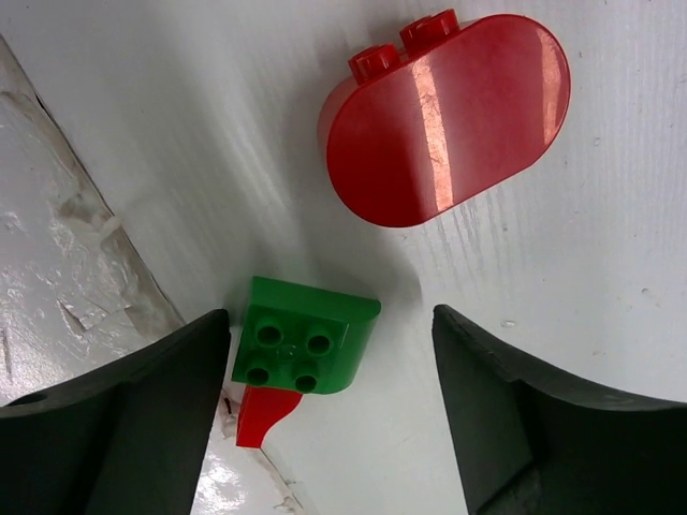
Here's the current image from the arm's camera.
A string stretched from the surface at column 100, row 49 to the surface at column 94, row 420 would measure 0.095 meters.
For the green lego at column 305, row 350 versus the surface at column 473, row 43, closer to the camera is the surface at column 473, row 43.
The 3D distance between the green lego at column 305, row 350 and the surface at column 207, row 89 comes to 0.083 meters.
